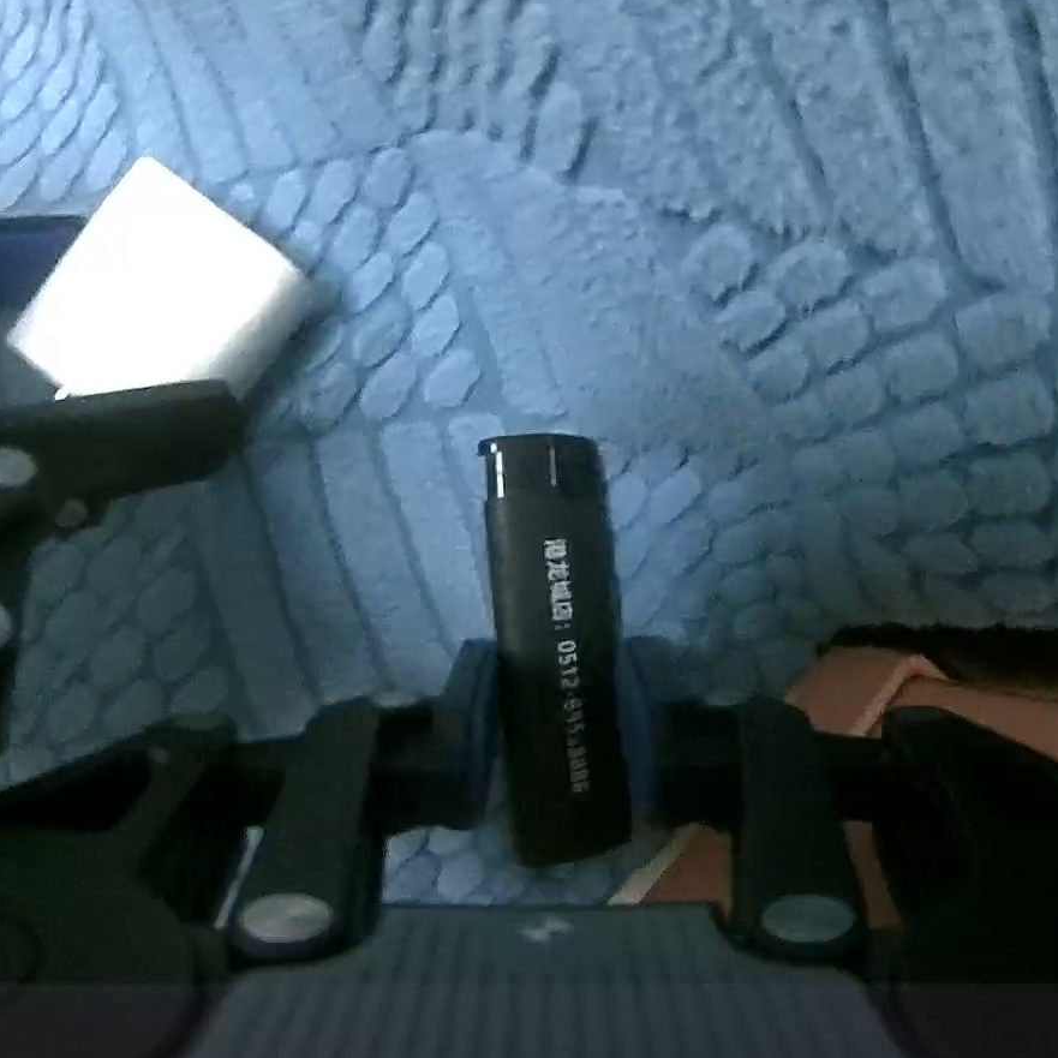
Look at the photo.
If the robot exchanged the positions of the black lighter and the adapter, would the adapter appear on the right or left of the black lighter?
Answer:
Right.
Scanning the image column by column from left to right, which do you reach first, the black lighter or the adapter?
Answer:
The adapter.
Turn the image a quarter turn counterclockwise. Which of the adapter or the black lighter would then be further right?
Answer:
The black lighter.
